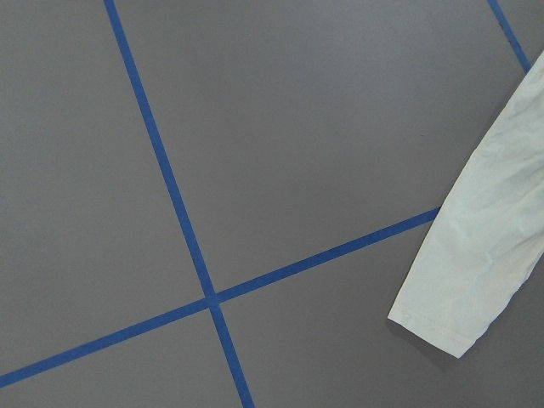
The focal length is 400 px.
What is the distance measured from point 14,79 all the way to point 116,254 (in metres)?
0.212

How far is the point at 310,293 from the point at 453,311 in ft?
0.440

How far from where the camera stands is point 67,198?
15.05 inches

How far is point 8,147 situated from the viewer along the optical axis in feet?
1.275

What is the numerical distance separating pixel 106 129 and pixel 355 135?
252mm

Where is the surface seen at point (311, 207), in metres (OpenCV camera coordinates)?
(0.039, 0.001, 0.391)

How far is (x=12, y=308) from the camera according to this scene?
0.363m

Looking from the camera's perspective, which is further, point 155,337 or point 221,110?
point 221,110

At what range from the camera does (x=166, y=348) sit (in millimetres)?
362

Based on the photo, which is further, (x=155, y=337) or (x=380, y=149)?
(x=380, y=149)

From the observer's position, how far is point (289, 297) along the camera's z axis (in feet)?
1.229

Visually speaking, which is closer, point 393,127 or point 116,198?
point 116,198

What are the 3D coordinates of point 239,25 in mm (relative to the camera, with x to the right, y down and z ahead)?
(-35, -193, 422)

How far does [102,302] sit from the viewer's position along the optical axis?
0.367 metres

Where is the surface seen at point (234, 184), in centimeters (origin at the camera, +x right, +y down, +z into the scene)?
(-3.8, -2.2, 39.2)

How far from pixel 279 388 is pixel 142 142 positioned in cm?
26.9

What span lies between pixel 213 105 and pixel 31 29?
210mm

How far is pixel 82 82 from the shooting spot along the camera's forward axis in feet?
1.324

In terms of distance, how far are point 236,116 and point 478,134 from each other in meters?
0.252

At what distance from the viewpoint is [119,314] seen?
36.6 centimetres

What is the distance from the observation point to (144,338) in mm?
363
